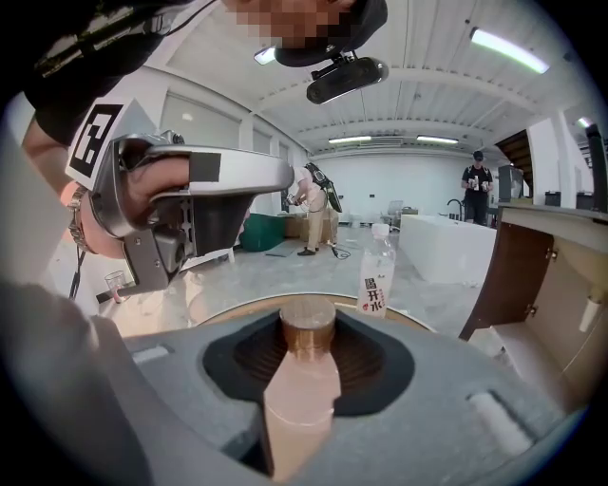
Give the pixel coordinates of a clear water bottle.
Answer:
[376, 275]

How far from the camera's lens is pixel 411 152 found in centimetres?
361.9

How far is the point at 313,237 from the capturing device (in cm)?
216.4

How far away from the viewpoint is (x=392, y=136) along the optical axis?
10.644 feet

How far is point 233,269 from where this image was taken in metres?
1.707

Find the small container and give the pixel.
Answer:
(299,380)

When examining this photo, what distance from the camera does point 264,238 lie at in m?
2.404

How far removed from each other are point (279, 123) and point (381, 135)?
3073 mm

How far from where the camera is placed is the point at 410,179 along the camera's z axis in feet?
13.512

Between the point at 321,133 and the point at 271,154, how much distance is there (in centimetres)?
158.8

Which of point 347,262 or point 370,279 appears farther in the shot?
point 347,262

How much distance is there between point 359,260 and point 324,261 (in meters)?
0.487

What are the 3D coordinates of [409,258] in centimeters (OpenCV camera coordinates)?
(147.2, 28.9, 178.8)

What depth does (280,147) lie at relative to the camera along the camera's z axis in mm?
3870

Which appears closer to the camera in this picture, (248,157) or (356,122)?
(248,157)

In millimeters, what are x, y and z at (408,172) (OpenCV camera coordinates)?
(3481, -2295, 4088)

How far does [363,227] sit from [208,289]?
482.3 cm

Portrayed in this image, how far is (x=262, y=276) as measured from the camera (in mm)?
1520

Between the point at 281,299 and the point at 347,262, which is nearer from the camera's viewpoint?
the point at 281,299
